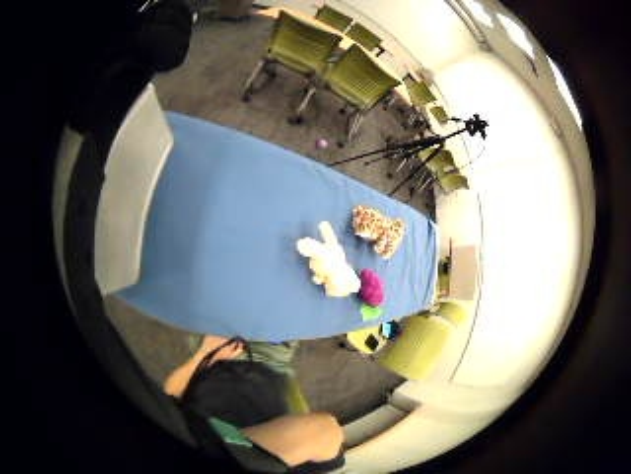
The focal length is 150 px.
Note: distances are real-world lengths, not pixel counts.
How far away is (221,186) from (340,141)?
5.000 feet

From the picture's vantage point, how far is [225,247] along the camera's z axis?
0.736 feet

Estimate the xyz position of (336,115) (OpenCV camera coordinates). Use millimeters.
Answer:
(188, -1325, 1479)

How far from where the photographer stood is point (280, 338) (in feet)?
0.804

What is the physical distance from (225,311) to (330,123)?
179.0 centimetres

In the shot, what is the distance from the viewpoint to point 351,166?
1447mm

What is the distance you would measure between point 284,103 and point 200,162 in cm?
149.1

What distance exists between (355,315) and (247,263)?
301mm

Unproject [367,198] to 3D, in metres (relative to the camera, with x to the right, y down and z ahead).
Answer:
(0.144, -0.090, 0.435)

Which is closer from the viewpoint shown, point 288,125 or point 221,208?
point 221,208

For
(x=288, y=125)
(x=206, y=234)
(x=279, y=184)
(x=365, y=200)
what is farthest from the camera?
(x=288, y=125)

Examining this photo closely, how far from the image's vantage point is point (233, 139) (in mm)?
249

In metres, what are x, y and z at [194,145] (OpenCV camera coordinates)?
(-0.242, -0.160, 0.203)

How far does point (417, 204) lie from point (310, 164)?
2.203 meters

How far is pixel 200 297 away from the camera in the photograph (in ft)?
0.614

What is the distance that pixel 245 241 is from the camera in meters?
0.244

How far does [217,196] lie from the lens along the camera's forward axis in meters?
0.227

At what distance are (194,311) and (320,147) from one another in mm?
1434

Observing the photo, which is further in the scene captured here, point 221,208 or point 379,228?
point 379,228

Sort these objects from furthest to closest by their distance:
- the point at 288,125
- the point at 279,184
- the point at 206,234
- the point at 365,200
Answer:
the point at 288,125
the point at 365,200
the point at 279,184
the point at 206,234

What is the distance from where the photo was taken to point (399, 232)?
36.6 centimetres

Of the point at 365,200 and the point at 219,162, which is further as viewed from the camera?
the point at 365,200

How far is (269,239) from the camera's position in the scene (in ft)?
0.878
